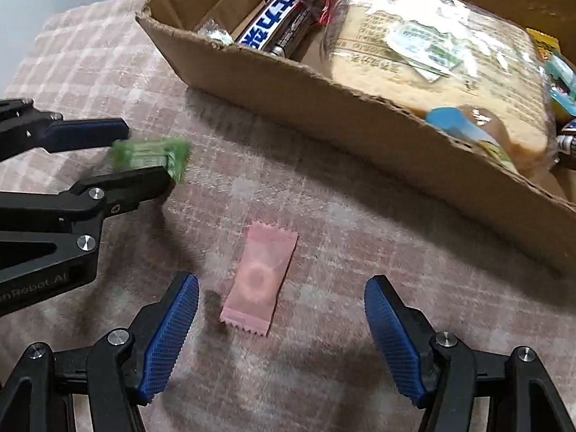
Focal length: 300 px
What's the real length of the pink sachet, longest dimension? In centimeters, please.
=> 4.8
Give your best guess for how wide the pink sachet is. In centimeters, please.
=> 2.0
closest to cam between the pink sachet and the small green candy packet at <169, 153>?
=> pink sachet
